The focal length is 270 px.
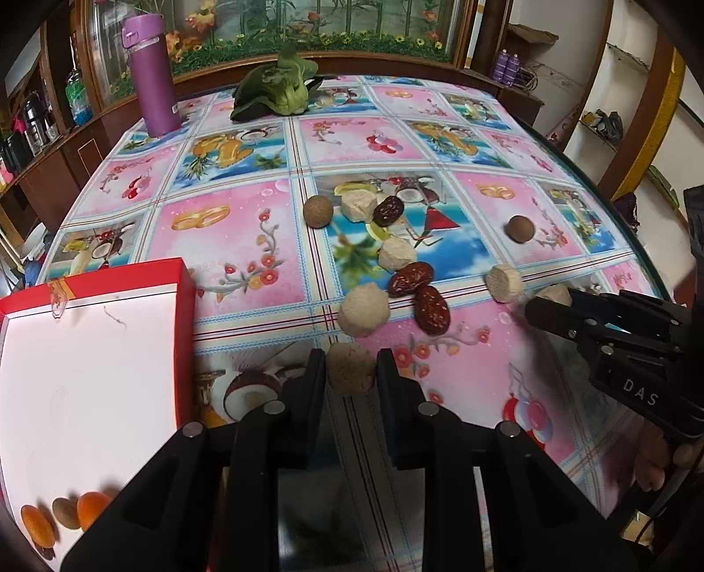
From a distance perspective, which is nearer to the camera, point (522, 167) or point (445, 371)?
point (445, 371)

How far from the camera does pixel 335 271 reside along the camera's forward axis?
0.565 feet

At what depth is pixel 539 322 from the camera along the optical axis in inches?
5.33

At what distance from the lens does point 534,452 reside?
1.96 inches

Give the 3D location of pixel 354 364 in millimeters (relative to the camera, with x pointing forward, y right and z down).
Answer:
(117, 2, 33)

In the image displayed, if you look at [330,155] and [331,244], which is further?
[330,155]

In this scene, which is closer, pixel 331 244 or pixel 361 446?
pixel 361 446

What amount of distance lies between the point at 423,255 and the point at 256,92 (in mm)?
295

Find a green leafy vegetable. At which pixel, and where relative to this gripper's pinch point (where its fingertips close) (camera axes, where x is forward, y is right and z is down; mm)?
(276, 89), offset (139, -93, -293)

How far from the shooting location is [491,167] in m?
0.278

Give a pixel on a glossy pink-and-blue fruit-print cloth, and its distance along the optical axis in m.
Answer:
(247, 229), 0.187 m

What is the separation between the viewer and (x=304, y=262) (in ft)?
0.572

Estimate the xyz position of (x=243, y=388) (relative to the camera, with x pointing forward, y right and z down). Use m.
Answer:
(0.127, -0.055, 0.051)

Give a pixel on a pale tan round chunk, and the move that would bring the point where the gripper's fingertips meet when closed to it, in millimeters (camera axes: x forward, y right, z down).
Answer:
(350, 368), offset (-14, 1, 0)

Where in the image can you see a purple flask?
(152,76)

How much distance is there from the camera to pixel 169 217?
0.192 m

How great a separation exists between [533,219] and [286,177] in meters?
0.250

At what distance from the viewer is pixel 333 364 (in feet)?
0.385

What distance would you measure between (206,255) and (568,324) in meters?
0.235

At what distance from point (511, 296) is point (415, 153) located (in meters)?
0.195

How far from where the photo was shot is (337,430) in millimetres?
120
